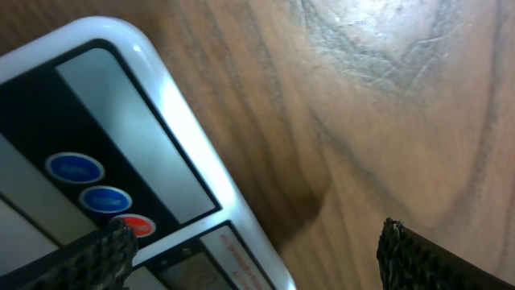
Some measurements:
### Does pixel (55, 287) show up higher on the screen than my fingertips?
no

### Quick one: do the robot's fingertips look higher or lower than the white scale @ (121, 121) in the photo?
lower

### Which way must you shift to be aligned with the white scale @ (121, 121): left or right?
left

